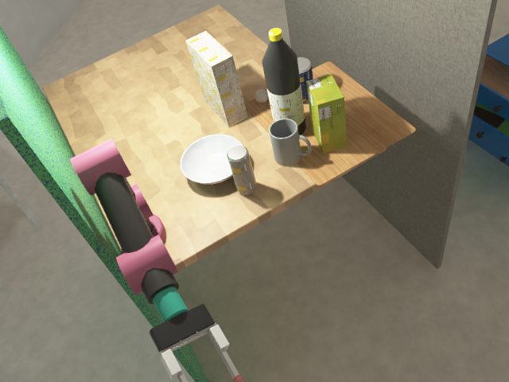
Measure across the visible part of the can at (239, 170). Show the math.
True span ≈ 5.0 cm
Edge pixels: (232, 173), (252, 167)
Apparent span = √((252 - 232)² + (173 - 167)²) = 21 px
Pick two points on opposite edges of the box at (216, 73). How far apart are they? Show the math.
True span ≈ 26.8 cm
Edge pixels: (203, 32), (233, 124)
Apparent span = √((233 - 203)² + (124 - 32)²) = 97 px
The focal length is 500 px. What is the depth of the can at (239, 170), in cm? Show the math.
Distance from the camera = focal length × true span / apparent span = 500 × 5.0 / 21 = 119.0 cm
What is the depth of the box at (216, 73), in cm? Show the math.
Distance from the camera = focal length × true span / apparent span = 500 × 26.8 / 97 = 138.1 cm
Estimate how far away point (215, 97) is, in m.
1.420
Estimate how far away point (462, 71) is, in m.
1.351
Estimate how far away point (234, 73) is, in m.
1.344
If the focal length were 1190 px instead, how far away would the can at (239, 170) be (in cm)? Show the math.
Distance from the camera = focal length × true span / apparent span = 1190 × 5.0 / 21 = 283.3 cm
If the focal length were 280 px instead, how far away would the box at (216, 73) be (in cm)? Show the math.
Distance from the camera = focal length × true span / apparent span = 280 × 26.8 / 97 = 77.4 cm
